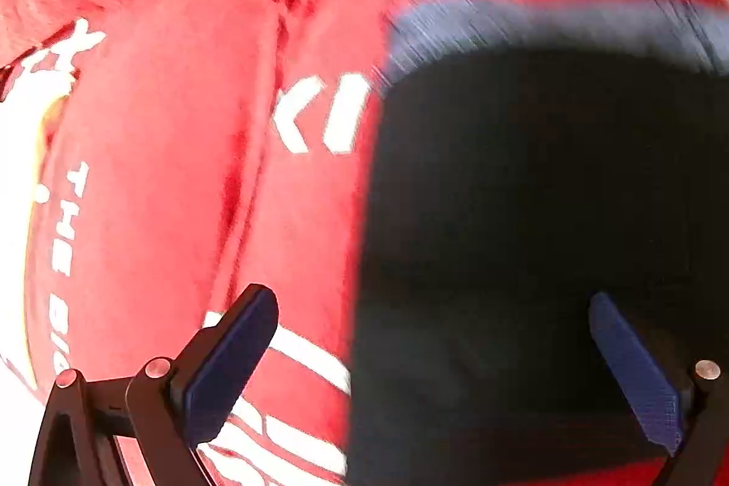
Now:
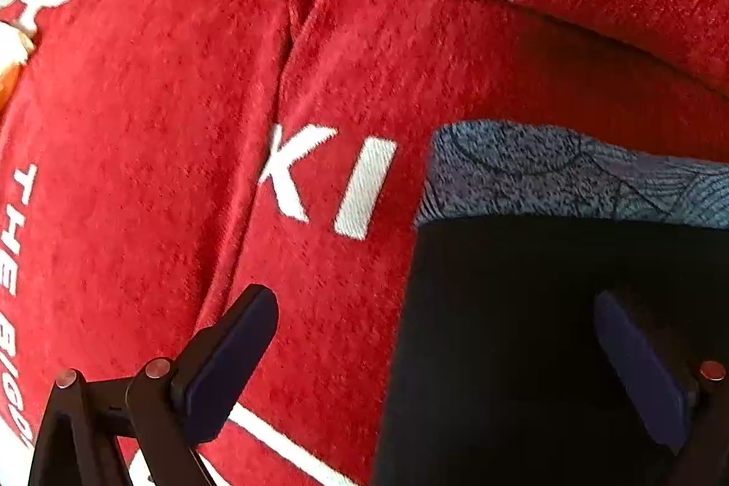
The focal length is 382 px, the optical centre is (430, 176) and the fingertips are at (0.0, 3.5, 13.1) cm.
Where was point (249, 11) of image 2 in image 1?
[250, 14]
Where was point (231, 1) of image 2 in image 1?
[235, 9]
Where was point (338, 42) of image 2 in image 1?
[319, 19]
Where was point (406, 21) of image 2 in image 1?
out of view
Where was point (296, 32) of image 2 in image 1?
[288, 20]
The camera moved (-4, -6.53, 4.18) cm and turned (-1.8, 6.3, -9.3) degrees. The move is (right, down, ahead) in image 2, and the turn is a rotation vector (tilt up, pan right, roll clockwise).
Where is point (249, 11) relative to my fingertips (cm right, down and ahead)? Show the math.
Match in image 1: (250, 14)
Lens distortion: too large to triangulate
Depth by eye ~ 23.2 cm
Right of the camera ~ -12.9 cm
Down from the camera ~ -11.8 cm
Offset = (right, down, depth) - fingertips = (-12.9, -11.8, 23.2) - (0.0, 3.5, 13.1) = (-12.9, -15.3, 10.1) cm
Between the fingers? no
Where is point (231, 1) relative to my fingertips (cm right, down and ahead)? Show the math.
Match in image 1: (235, 9)
Lens distortion: too large to triangulate
Depth by eye ~ 23.2 cm
Right of the camera ~ -14.7 cm
Down from the camera ~ -12.9 cm
Offset = (right, down, depth) - fingertips = (-14.7, -12.9, 23.2) - (0.0, 3.5, 13.1) = (-14.7, -16.4, 10.1) cm
Between the fingers? no
